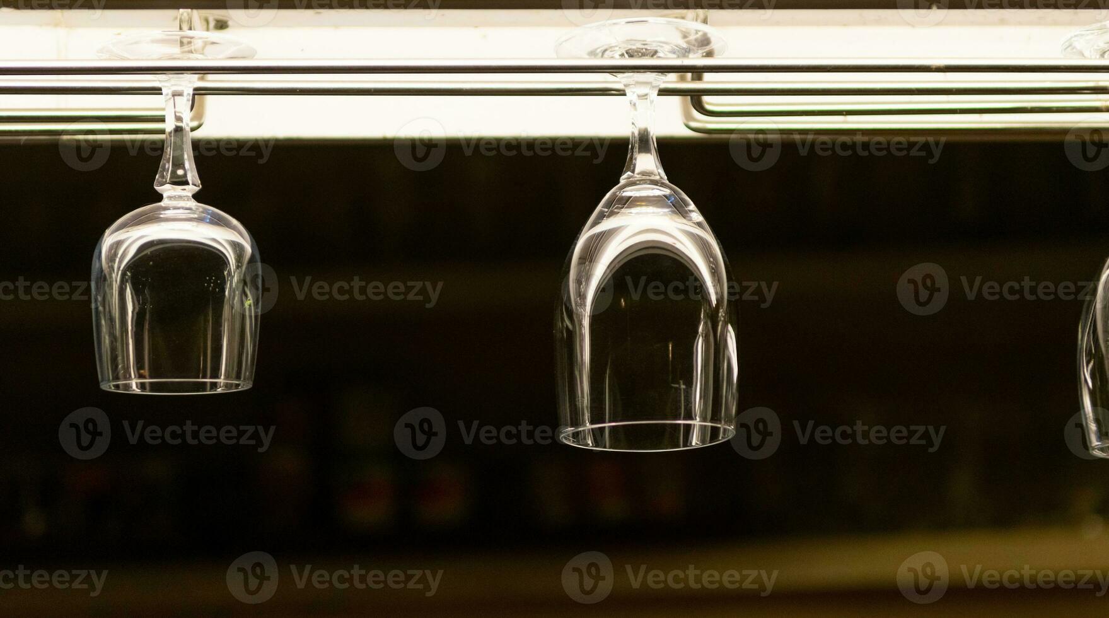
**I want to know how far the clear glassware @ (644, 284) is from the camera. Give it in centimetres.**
Roughly 63.4 centimetres.

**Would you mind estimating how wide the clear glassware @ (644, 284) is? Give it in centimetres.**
Around 6.1 centimetres across.

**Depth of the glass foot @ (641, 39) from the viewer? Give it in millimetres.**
Estimated at 631 millimetres.

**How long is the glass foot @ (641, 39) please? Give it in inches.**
It's 2.5 inches long.

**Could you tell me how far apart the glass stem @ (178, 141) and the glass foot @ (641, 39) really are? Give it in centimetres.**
Estimated: 18.3 centimetres.

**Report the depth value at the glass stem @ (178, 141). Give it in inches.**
25.9 inches from the camera.

